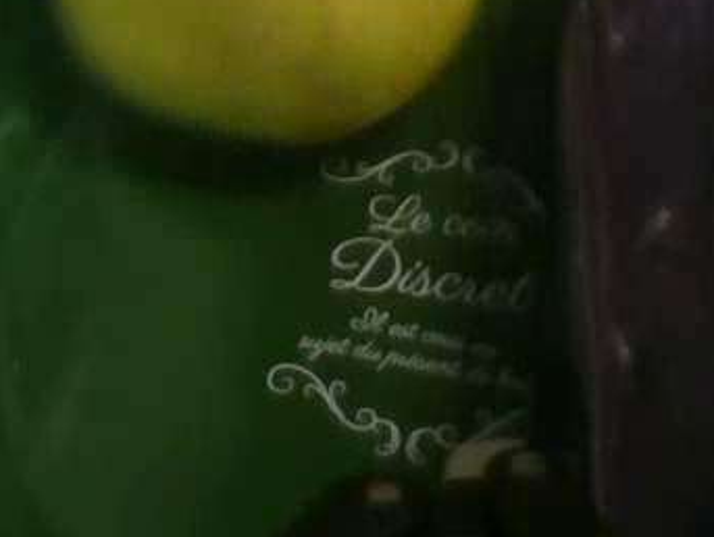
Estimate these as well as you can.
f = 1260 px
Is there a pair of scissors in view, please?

No, there isn't.

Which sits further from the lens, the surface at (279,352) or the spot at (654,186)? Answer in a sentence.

Checking the spot at (654,186) against the surface at (279,352), the farther from the camera turns out to be the surface at (279,352).

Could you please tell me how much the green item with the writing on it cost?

Sorry, the photo can't tell me that.

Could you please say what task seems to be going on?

Possibly handling a green item with white lettering, though it's unclear.

